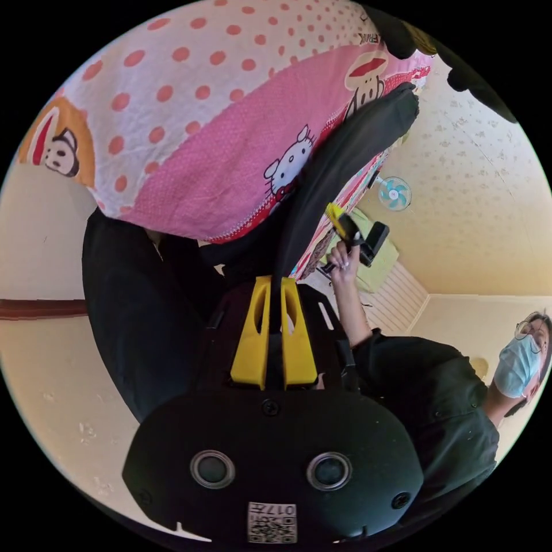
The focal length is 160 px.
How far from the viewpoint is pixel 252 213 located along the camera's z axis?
0.153m

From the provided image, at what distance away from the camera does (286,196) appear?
6.87 inches

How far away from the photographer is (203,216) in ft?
0.367

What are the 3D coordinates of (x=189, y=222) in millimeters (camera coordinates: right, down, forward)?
(-71, -47, 110)

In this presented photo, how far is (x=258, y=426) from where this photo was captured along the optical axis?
0.040 m

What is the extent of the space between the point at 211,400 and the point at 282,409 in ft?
0.085

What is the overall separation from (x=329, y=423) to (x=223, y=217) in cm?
15.1

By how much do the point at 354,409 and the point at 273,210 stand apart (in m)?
0.190

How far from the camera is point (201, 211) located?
10.5cm

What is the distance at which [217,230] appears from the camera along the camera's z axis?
0.144 metres

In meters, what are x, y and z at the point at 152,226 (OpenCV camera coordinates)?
(-0.091, -0.040, 0.089)

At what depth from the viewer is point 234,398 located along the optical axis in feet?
0.157

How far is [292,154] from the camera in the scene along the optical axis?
0.123m

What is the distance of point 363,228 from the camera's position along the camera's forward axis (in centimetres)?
186.6

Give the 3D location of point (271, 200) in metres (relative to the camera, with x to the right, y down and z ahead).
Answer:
(-0.009, -0.087, 0.159)
